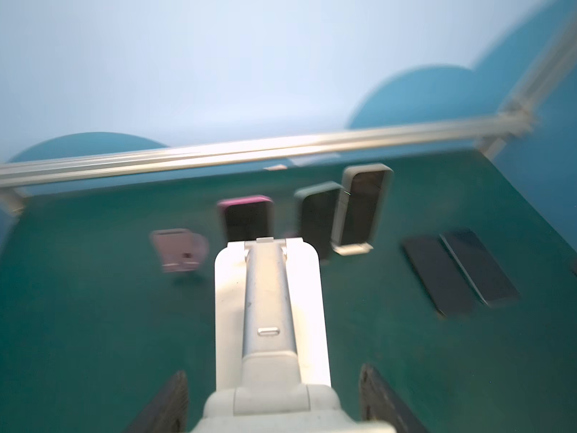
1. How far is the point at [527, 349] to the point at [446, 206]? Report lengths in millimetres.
That's roughly 278 mm.
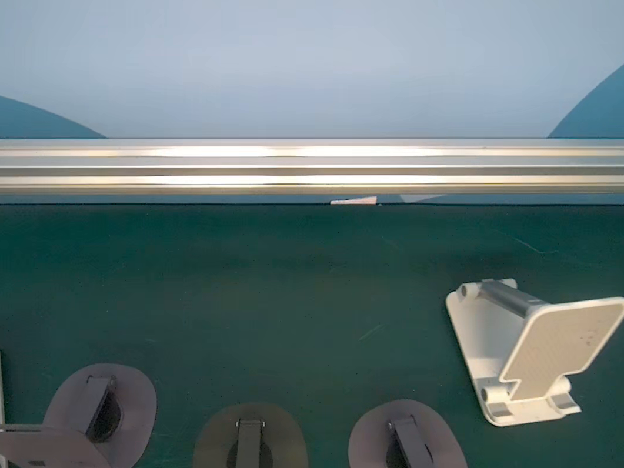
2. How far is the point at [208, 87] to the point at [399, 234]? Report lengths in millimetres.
That's roughly 211 mm.
